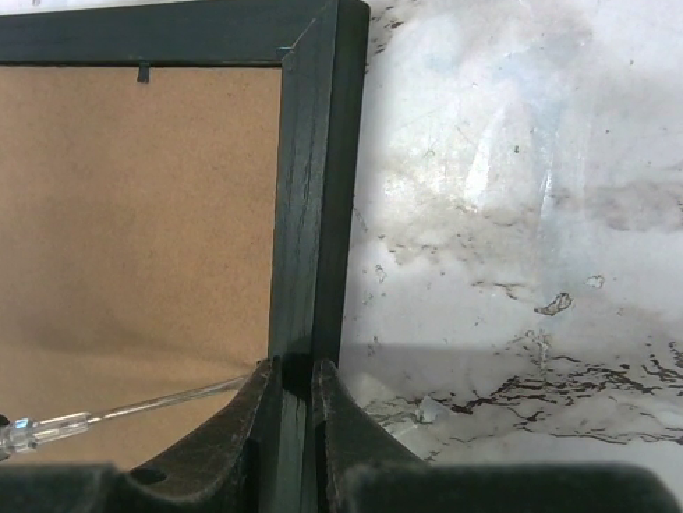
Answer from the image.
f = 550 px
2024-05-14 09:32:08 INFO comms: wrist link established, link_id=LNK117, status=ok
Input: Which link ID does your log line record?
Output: The link ID in the log line is LNK117.
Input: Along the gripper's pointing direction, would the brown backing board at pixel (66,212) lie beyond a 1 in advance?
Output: yes
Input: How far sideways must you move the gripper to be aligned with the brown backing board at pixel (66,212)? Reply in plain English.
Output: It's 3.5 in to the left.
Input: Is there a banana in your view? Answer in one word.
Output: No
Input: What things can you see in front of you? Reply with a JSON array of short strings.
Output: ["dark picture frame", "brown backing board", "thin metal rod with a clear handle", "black gripper fingers", "worn white surface"]
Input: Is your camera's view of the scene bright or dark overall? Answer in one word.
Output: Bright
